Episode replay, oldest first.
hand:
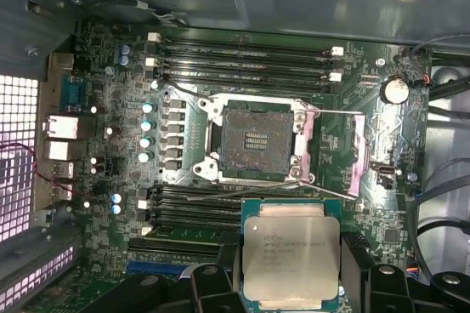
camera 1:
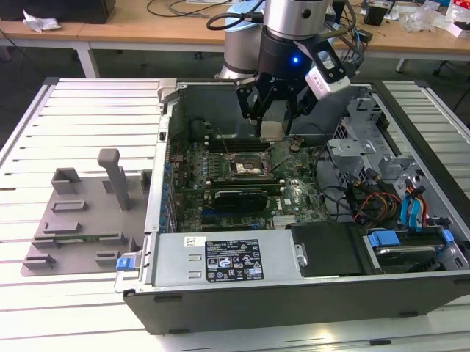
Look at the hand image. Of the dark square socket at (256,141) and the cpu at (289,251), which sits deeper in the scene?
The farther one is the dark square socket.
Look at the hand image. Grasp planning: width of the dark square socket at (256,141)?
I'd say 2.3 in.
